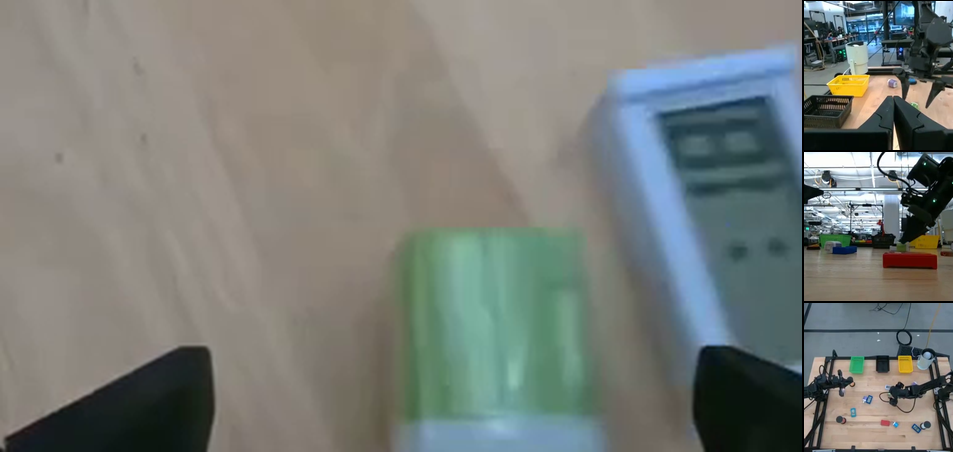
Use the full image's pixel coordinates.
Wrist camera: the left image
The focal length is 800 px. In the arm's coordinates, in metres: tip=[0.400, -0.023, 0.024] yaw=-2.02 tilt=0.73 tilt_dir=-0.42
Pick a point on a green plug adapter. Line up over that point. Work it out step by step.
Green plug adapter: at (494, 354)
Going straight down, the gripper lands at: (449, 377)
Gap right in the image ≈ 0.005 m
Gap up in the image ≈ 0.003 m
Image right, in the arm's axes = (cos(yaw), sin(yaw)) = (cos(-2.02), sin(-2.02)) = (-0.434, -0.901)
Image up, in the arm's axes = (-sin(yaw), cos(yaw)) = (0.901, -0.434)
Move = gap right × image right + gap up × image up = 0.005 × (-0.434, -0.901) + 0.003 × (0.901, -0.434) = (0.001, -0.006) m
Goal = tip + move = (0.400, -0.023) + (0.001, -0.006) = (0.401, -0.029) m
Distance to move = √(0.001² + (-0.006)²) = 0.006 m
Lined up already (within 0.02 m)? 0.006 < 0.02, so yes
